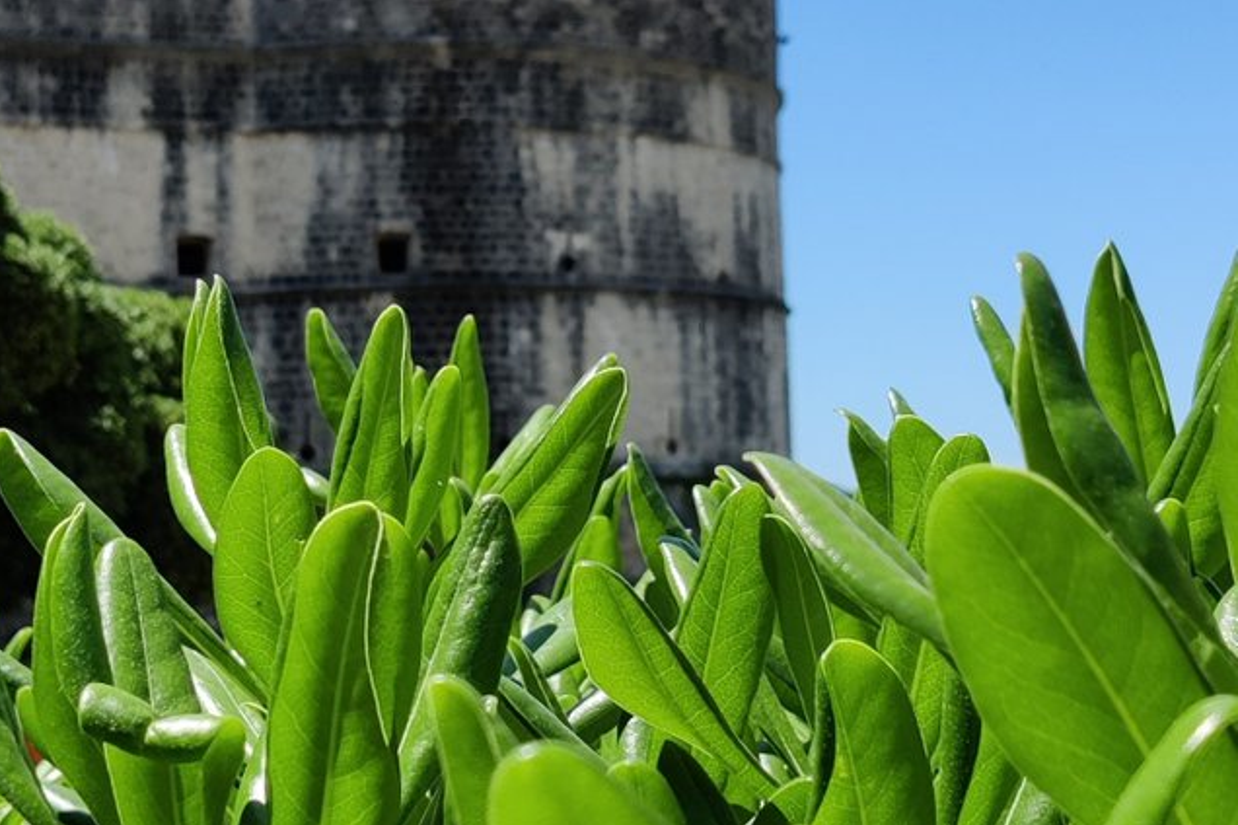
<question>Measure the straight-line distance from the pointed leaf seen at 335,734 to the glossy green leaf seen at 1106,464. [cm]</question>
<answer>14.6</answer>
<question>Camera distance of the pointed leaf seen at 335,734, in cm?</question>
<answer>54.3</answer>
